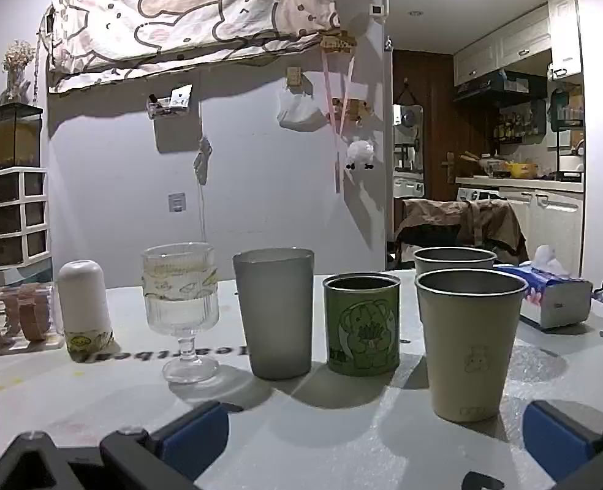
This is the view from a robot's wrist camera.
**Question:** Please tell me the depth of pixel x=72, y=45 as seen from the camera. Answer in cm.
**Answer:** 124 centimetres.

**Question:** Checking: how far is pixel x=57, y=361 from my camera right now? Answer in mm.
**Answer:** 464 millimetres.

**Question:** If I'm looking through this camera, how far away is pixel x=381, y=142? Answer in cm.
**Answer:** 138 centimetres.

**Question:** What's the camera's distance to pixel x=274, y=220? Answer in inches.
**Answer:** 55 inches.

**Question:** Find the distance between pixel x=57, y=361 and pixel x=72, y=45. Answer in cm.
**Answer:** 120 centimetres.

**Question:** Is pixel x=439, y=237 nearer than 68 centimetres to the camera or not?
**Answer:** No.

